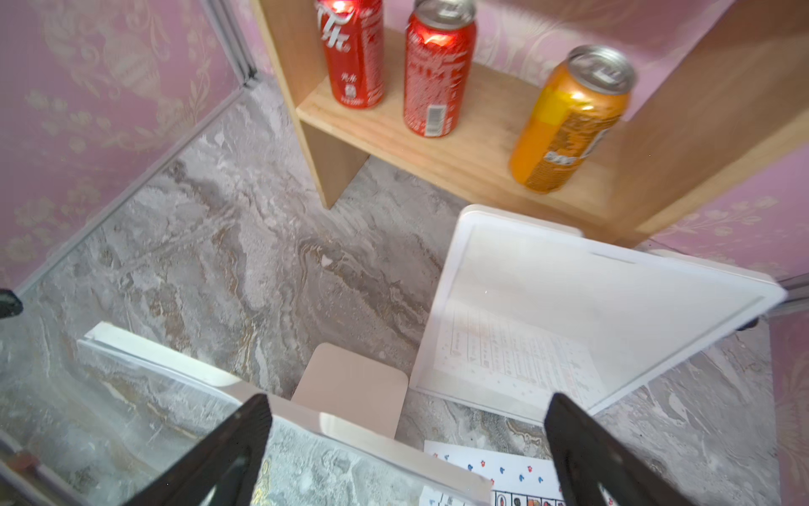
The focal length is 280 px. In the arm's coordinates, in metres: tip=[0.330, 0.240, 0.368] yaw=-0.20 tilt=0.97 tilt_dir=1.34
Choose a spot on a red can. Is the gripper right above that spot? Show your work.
Red can: pixel (442, 30)
Spot straight below the gripper: (392, 415)
Gap right in the picture ≈ 0.029 m
Gap up in the picture ≈ 0.257 m
Picture right, in the arm's axes = (cos(yaw), sin(yaw)) = (cos(-0.20), sin(-0.20)) = (0.980, -0.199)
Picture up, in the arm's axes = (-sin(yaw), cos(yaw)) = (0.199, 0.980)
Move = gap right × picture right + gap up × picture up = 0.029 × (0.980, -0.199) + 0.257 × (0.199, 0.980) = (0.080, 0.246) m
New position = tip + move = (0.330, 0.240) + (0.080, 0.246) = (0.410, 0.486) m
Distance to move = √(0.080² + 0.246²) = 0.259 m
Lined up (within 0.02 m)? 0.259 ≥ 0.02, so no
